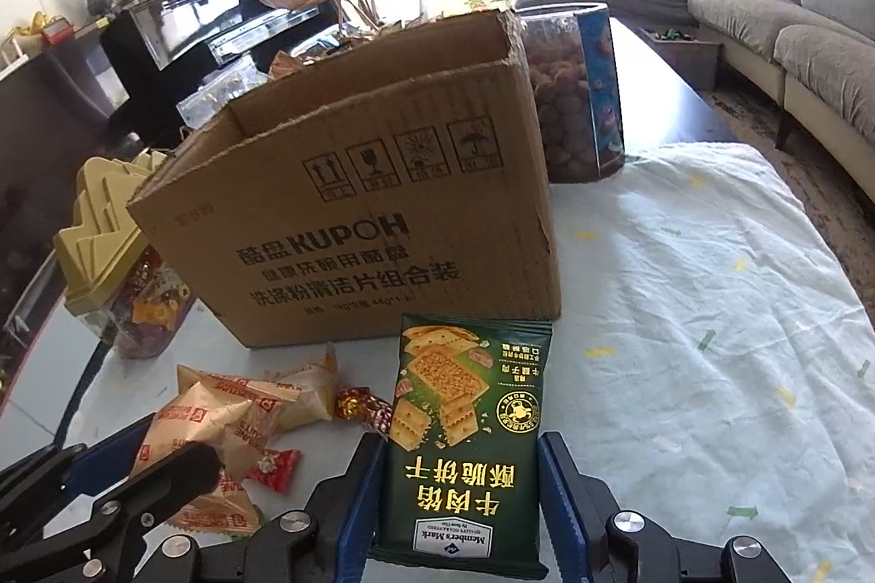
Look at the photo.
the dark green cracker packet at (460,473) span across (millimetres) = 39
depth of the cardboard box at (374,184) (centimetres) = 16.5
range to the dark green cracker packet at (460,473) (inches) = 4.0
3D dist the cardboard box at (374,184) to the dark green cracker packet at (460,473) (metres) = 0.122
